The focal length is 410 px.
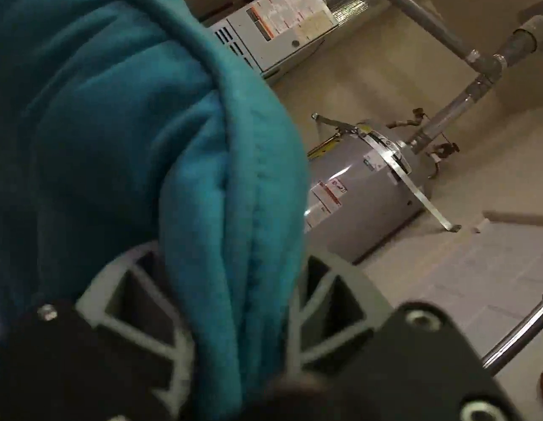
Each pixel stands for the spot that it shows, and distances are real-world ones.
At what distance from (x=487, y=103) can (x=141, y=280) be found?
11.017ft

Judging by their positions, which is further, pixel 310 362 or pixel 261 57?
pixel 261 57

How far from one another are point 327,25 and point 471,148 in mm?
1498

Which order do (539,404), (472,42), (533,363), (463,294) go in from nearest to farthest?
1. (539,404)
2. (533,363)
3. (463,294)
4. (472,42)

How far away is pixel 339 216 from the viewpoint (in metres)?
2.208

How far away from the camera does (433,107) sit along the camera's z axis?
290.0 centimetres

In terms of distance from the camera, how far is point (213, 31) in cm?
190.2

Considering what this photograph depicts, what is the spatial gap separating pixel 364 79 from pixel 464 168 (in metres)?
0.889

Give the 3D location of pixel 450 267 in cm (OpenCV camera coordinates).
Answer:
(78.3, 25.9, 185.5)

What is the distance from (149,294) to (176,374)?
20mm

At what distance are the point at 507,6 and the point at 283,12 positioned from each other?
59.05 inches

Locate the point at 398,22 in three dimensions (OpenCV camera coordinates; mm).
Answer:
(955, -1341, 2825)

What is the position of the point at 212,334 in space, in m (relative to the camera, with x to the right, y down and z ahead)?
(-0.012, 0.025, 0.086)

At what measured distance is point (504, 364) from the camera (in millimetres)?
504

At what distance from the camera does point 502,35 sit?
99.47 inches

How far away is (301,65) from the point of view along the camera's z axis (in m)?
2.686

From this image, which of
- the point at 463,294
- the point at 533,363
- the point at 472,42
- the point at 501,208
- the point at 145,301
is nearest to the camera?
the point at 145,301

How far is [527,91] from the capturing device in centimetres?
267.6

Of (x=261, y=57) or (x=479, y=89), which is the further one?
(x=479, y=89)

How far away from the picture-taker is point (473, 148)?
111.13 inches

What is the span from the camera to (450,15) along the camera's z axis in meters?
2.768

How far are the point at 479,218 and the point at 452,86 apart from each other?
53.11 inches

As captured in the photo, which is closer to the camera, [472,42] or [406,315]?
[406,315]
